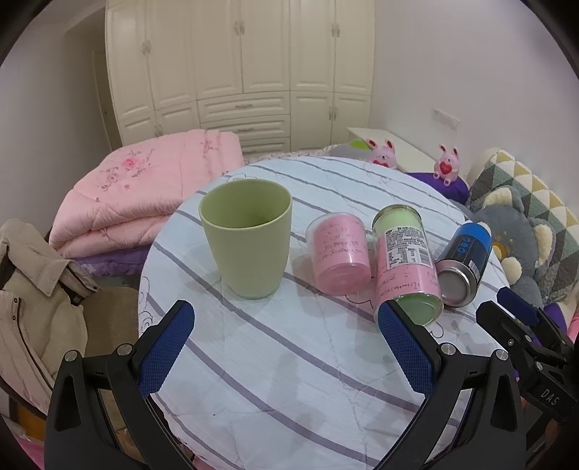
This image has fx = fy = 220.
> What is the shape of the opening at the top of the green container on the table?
Round
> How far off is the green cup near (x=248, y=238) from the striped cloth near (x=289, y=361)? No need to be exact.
11 cm
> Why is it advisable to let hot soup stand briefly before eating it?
Allowing it to cool reduces the risk of burning one's mouth.
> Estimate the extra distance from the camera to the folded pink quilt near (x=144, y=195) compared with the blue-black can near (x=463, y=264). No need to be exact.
52 cm
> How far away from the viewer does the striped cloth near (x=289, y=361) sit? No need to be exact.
17 cm
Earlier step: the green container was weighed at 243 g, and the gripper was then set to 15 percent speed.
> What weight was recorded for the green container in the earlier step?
243 g
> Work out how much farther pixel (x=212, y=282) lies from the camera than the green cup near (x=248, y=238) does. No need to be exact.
8 cm
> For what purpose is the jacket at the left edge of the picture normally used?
Wearing for warmth
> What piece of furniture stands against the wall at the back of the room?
A white cabinet
